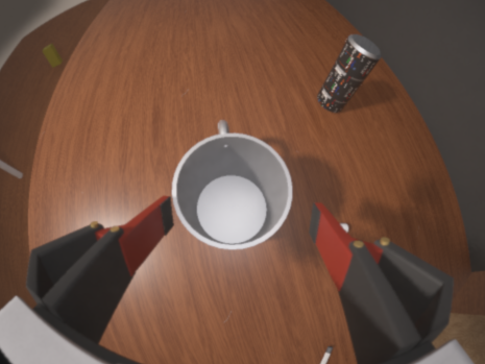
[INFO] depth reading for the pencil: 6.2 inches
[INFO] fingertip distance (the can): 9.3 inches
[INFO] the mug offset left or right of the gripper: left: 0.8 inches
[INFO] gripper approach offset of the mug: 4.3 inches
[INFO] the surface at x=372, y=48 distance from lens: 8.3 inches
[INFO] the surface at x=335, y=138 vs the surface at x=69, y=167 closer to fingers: the surface at x=335, y=138
